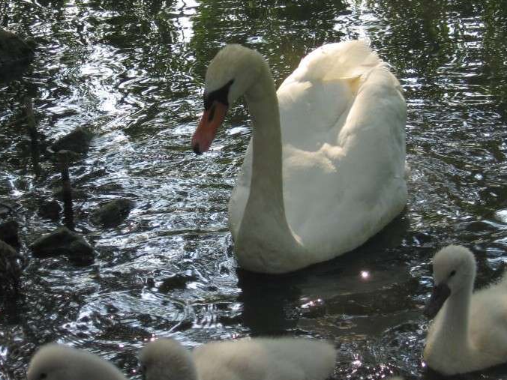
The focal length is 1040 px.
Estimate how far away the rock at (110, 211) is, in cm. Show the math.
Edge pixels: (93, 222), (133, 205)
Actual size ≈ 29.6 cm
Size in the image = √((133 − 93)² + (222 − 205)²) = 43 px
Depth = focal length × actual size ÷ size in the image = 1040 × 29.6 ÷ 43 = 715.9 cm
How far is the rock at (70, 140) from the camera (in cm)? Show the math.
Edge pixels: (54, 152), (91, 129)
Actual size ≈ 34.8 cm
Size in the image = √((91 − 54)² + (152 − 129)²) = 44 px
Depth = focal length × actual size ÷ size in the image = 1040 × 34.8 ÷ 44 = 822.5 cm
